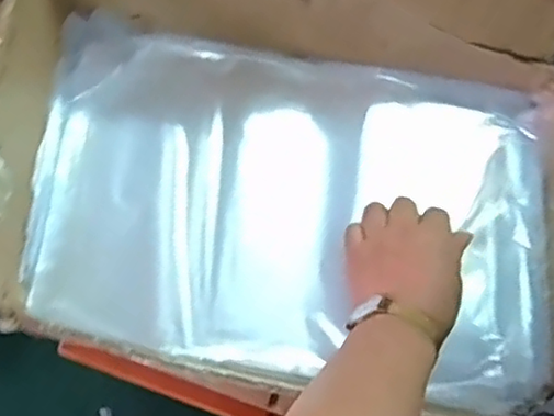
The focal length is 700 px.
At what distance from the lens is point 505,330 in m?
0.63

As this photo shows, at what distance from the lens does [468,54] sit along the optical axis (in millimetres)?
605

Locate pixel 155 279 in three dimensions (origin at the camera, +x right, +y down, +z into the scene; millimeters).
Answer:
(-102, 59, 578)

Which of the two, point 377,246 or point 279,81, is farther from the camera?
point 279,81

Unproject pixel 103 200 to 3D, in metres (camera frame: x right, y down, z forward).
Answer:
(-0.152, -0.007, 0.598)

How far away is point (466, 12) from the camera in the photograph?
0.56m

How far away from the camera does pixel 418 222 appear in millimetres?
566

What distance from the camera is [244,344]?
1.855ft

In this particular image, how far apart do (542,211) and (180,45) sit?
34.8cm

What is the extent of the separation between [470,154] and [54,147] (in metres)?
0.37

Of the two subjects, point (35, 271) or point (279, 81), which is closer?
point (35, 271)

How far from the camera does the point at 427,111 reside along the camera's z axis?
641mm

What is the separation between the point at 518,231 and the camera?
0.65m

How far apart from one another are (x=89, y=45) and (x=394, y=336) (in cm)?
36.3

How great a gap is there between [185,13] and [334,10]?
0.13 m

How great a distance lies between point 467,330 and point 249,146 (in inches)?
9.35

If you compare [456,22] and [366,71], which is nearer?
[456,22]

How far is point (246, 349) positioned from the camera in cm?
56.4

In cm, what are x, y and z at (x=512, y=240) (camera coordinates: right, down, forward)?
(20.3, 2.8, 64.7)

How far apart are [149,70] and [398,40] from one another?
0.22 m

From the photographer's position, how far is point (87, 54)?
62.1 cm
